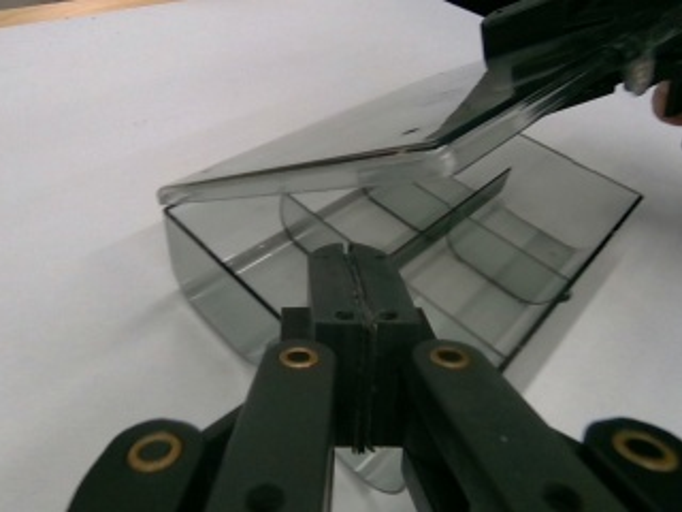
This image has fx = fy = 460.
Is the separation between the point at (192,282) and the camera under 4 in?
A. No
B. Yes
A. No
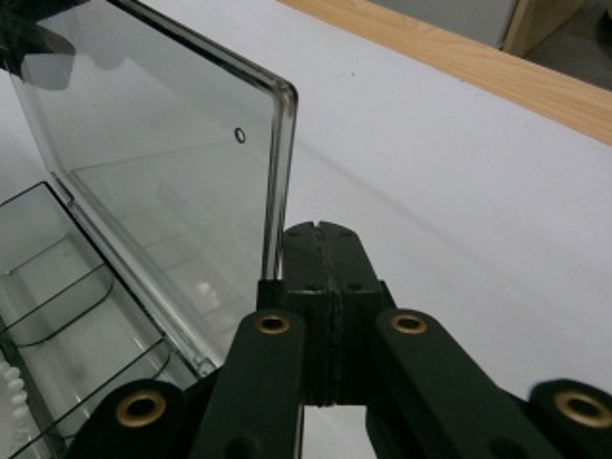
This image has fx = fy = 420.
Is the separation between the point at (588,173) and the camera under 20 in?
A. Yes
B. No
A. Yes
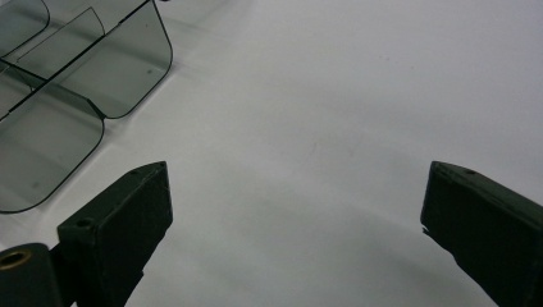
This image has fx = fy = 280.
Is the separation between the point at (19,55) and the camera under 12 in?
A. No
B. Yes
B. Yes
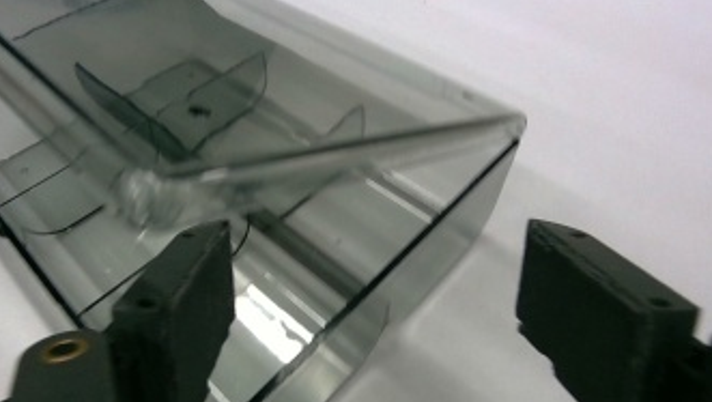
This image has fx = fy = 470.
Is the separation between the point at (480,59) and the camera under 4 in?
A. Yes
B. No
B. No
